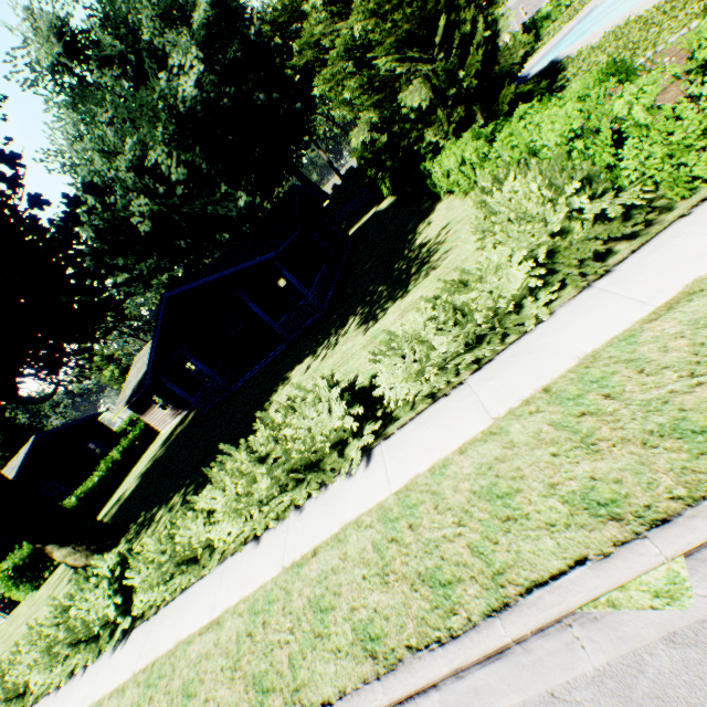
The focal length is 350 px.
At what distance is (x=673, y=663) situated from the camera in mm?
2270

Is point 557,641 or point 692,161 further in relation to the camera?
point 692,161

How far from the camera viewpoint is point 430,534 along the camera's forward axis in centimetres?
409

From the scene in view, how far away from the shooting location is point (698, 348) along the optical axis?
3408 mm

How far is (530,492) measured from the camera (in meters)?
3.59

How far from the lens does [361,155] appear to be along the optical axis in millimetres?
28141

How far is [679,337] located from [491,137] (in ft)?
26.8

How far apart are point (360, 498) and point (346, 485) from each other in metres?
0.55

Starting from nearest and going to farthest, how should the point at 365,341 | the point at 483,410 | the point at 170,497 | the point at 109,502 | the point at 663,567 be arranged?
the point at 663,567
the point at 483,410
the point at 365,341
the point at 170,497
the point at 109,502

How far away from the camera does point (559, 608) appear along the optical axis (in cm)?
280

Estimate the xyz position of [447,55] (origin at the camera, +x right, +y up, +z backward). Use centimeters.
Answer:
(363, 1144, -1359)

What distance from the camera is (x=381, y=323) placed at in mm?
10531

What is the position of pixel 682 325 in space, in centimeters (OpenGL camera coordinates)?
(343, 29, -369)

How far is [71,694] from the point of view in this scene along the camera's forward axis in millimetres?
7746

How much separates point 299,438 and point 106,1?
38.2 meters

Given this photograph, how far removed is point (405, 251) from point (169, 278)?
94.9 feet

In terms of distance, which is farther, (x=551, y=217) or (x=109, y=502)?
(x=109, y=502)

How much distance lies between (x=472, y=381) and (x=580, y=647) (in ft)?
11.0

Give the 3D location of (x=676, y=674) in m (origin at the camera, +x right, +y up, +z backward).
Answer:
(2.04, -2.02, -2.23)

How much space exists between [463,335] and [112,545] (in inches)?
654

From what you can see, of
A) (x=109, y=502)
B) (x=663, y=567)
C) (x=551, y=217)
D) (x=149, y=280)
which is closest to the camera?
(x=663, y=567)

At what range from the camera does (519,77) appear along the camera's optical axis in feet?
89.2
